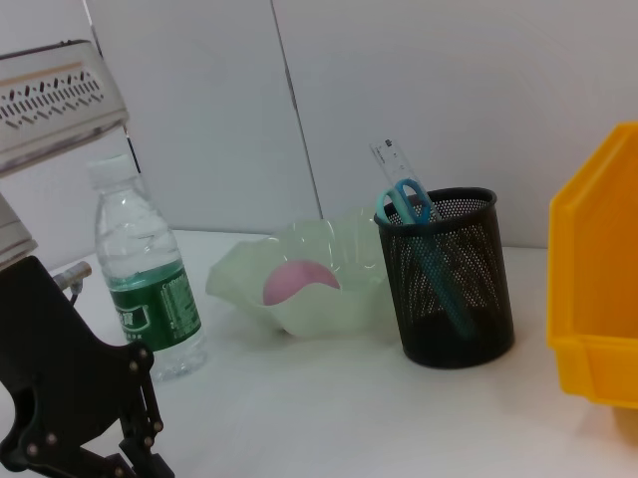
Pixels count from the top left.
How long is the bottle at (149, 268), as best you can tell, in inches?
That's around 7.0 in.

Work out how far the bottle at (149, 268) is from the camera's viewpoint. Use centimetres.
It's about 46.3 cm away.

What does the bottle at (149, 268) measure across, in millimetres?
It's about 59 mm across.

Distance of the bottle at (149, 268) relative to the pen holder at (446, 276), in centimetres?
Straight line: 22.5 cm.

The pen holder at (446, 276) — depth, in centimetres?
The pen holder at (446, 276) sits about 39.4 cm away.

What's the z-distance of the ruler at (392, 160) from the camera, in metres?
0.444 m, roughly.

